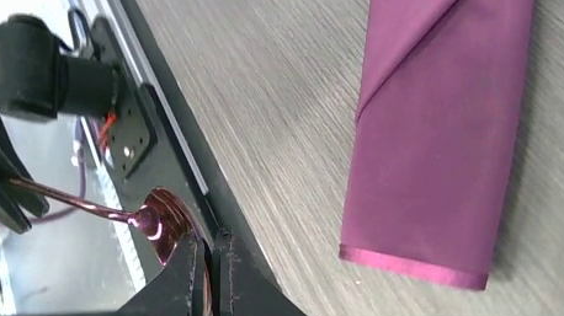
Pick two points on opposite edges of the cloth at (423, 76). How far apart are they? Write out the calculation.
Real span ≈ 8.0 cm
Edge pixels: (363, 68), (520, 91)
Span in pixels = √((520 - 363)² + (91 - 68)²) = 159 px
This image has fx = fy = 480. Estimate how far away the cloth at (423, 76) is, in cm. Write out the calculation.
Depth = focal length · real span / span in pixels = 480 · 8.0 / 159 = 24.2 cm
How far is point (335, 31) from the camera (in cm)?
31.5
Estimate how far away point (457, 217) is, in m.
0.227
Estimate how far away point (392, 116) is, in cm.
25.8
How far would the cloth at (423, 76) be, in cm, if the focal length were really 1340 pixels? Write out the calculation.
Depth = focal length · real span / span in pixels = 1340 · 8.0 / 159 = 67.4 cm
